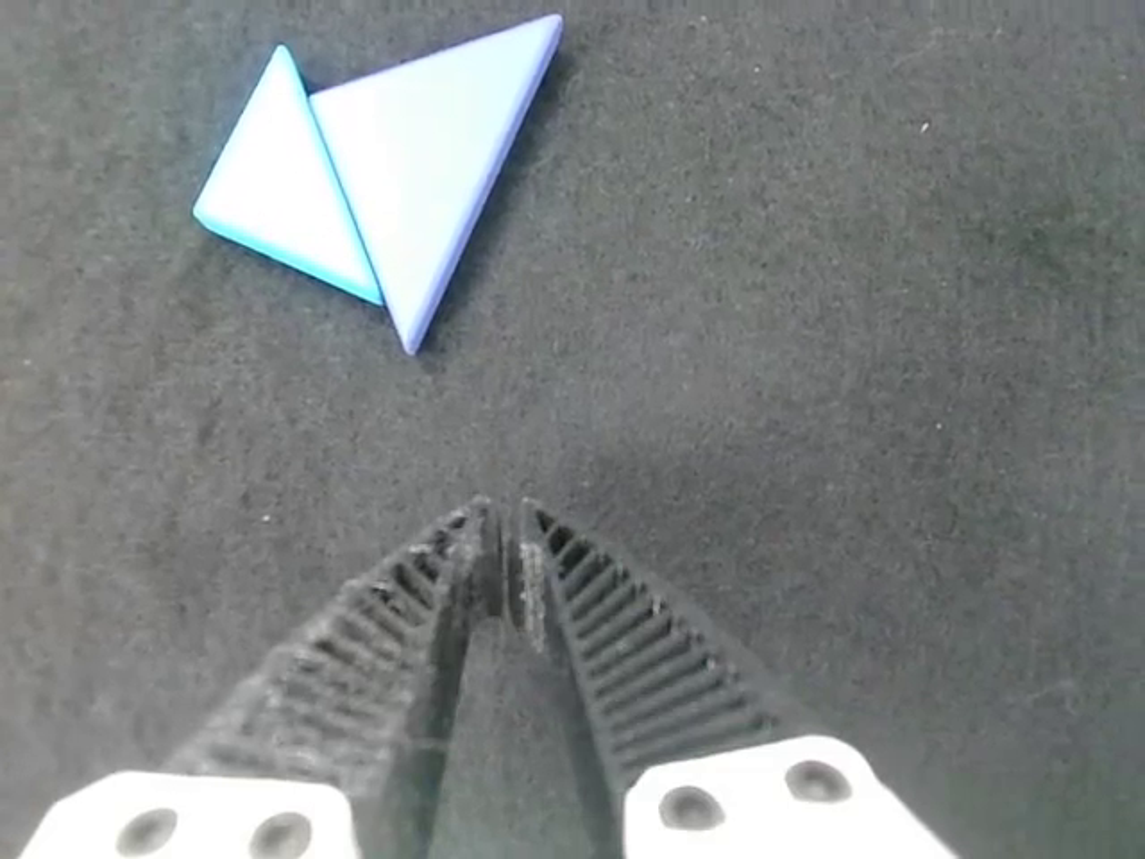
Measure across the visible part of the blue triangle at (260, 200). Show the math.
Real size ≈ 2.5 cm
Edge pixels: (200, 222), (334, 173)
Size in pixels = √((334 - 200)² + (222 - 173)²) = 143 px
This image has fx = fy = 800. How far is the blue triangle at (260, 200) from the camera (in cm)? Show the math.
Depth = focal length × real size / size in pixels = 800 × 2.5 / 143 = 14.0 cm
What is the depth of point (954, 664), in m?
0.15
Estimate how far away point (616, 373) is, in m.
0.15
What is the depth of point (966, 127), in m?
0.17
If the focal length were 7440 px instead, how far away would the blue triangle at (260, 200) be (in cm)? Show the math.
Depth = focal length × real size / size in pixels = 7440 × 2.5 / 143 = 130.1 cm
